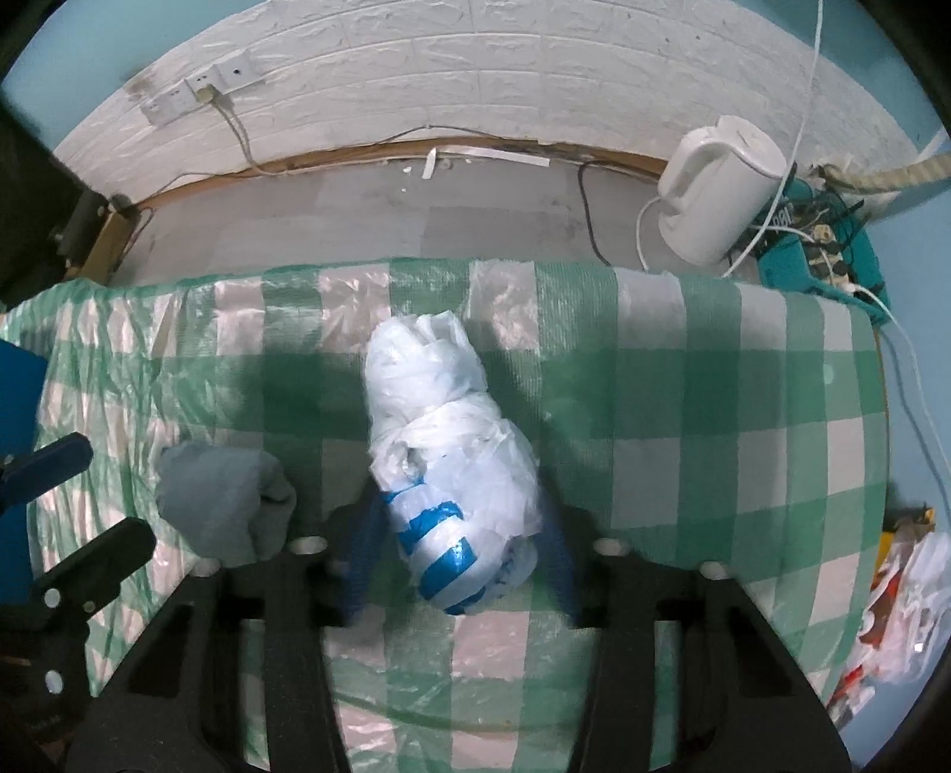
If each half of the frame held a separate inventory, which half's inventory, right or left, would contain the white kettle?
Answer: right
Compared with the right side of the image, does the left side show less or more of the white kettle?
Answer: less
